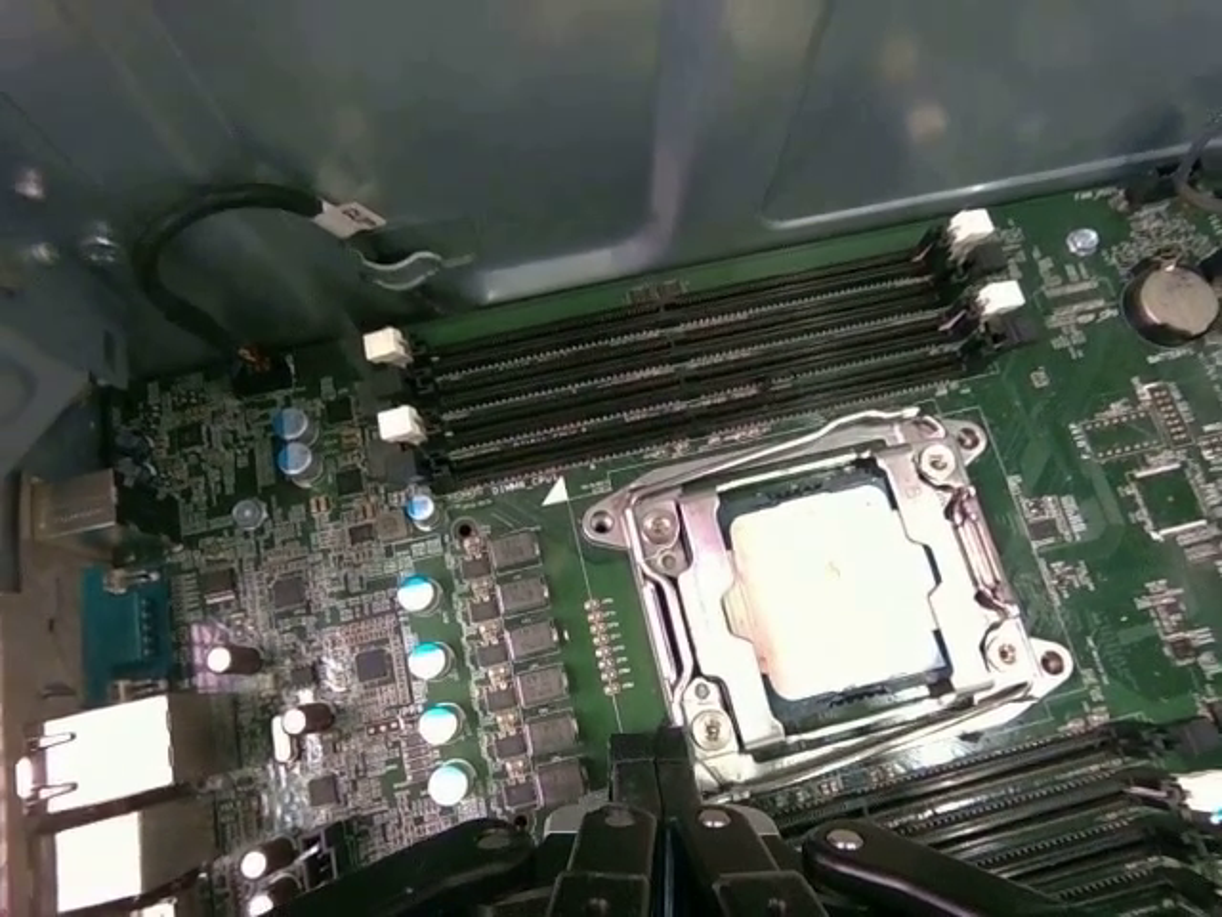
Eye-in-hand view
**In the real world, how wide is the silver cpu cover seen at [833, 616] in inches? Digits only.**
3.3

